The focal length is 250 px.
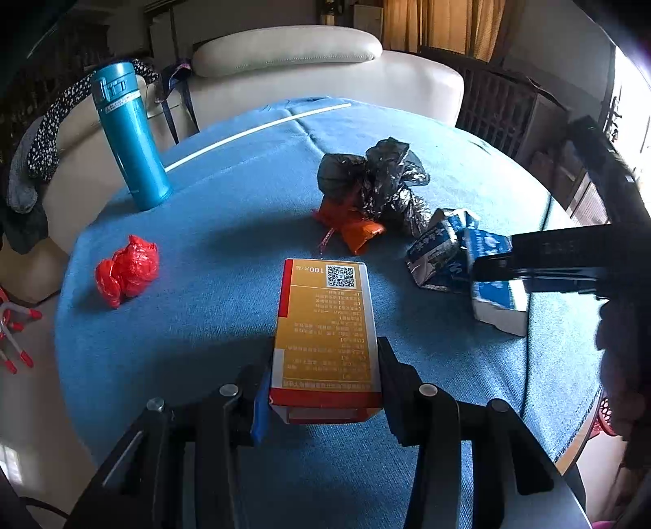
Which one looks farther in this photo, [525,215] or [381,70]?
[381,70]

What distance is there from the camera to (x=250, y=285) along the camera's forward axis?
0.21 metres

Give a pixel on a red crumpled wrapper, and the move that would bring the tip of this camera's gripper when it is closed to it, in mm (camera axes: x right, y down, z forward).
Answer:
(126,270), offset (-177, -42, 41)

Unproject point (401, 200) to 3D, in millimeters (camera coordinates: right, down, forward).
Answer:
(69, -71, 210)

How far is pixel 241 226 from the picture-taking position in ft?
0.84

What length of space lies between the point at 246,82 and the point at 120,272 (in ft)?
2.00

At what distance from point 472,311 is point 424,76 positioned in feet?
2.60

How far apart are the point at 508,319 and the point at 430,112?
31.35 inches

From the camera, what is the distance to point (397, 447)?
0.13 metres

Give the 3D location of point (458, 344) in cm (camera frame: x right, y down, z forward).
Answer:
(10.6, 5.2, 17.4)

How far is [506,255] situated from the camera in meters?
0.14

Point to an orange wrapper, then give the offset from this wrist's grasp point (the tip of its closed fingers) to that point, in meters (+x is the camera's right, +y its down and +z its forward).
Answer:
[352,228], offset (0.025, -0.080, 0.089)

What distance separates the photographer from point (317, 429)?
0.14 meters

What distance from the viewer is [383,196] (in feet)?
0.61

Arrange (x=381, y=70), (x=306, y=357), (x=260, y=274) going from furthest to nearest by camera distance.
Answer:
1. (x=381, y=70)
2. (x=260, y=274)
3. (x=306, y=357)

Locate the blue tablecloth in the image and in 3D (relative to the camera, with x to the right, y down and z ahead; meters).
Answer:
[228,228], at (-0.106, -0.056, 0.255)

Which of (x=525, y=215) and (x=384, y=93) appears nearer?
(x=525, y=215)

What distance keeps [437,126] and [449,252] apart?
508mm

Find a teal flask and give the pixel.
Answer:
[128,136]

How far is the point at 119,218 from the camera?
28.4 cm

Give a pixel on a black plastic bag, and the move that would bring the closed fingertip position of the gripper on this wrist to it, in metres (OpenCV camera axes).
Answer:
(372, 179), offset (0.040, -0.118, 0.062)

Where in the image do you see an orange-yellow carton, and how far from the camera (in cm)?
(328,334), 10.9 cm

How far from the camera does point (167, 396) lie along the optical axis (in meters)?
0.15
